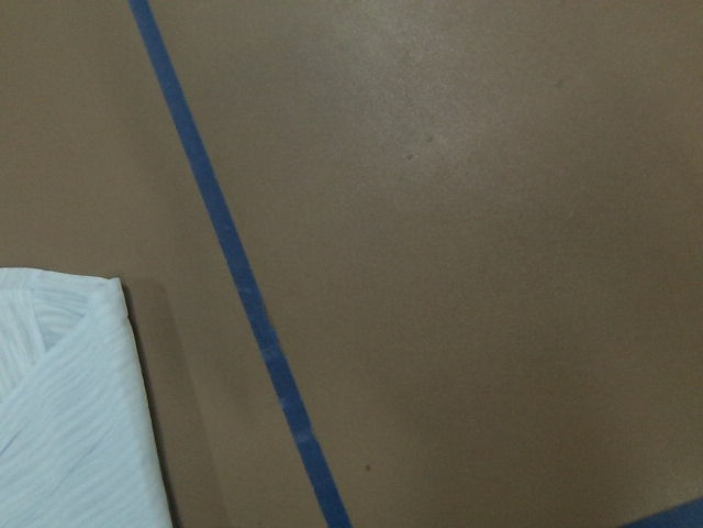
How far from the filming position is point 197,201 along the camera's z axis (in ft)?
0.799

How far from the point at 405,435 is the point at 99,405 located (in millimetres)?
143

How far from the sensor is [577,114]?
20.7 centimetres

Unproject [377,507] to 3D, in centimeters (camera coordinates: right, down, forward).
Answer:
(1.0, 10.1, 20.9)

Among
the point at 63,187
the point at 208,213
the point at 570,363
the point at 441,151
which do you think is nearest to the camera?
the point at 570,363

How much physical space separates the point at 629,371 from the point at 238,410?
0.162 metres

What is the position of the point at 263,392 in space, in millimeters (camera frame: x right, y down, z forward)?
(-40, 58, 226)

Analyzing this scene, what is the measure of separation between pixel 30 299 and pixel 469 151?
0.230 metres

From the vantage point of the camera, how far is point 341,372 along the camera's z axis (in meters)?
0.219

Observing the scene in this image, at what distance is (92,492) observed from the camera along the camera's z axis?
233 mm

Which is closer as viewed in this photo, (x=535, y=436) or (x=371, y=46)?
(x=535, y=436)

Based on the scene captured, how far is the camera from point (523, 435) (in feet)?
0.652

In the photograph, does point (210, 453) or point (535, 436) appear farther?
point (210, 453)

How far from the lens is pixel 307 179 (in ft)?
0.760

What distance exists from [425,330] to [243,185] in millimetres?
108

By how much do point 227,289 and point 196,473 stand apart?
3.30 inches

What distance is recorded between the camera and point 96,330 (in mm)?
242

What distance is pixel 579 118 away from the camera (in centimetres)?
20.6

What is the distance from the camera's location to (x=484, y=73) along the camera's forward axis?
8.55 inches

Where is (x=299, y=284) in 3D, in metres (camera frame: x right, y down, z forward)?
(-0.024, 0.010, 0.227)

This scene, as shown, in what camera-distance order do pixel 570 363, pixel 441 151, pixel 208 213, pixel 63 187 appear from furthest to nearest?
pixel 63 187
pixel 208 213
pixel 441 151
pixel 570 363

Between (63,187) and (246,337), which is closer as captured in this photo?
(246,337)

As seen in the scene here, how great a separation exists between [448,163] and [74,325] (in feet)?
0.644
